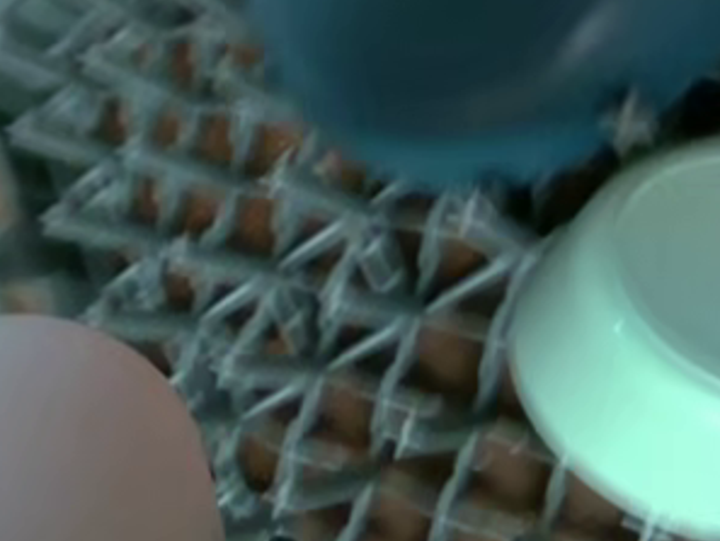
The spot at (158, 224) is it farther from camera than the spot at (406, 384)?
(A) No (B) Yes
(B) Yes
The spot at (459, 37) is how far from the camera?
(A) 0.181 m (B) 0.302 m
(B) 0.302 m
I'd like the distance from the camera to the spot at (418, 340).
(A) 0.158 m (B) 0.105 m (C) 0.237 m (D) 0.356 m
(D) 0.356 m
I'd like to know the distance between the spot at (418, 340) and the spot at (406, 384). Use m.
0.021 m.
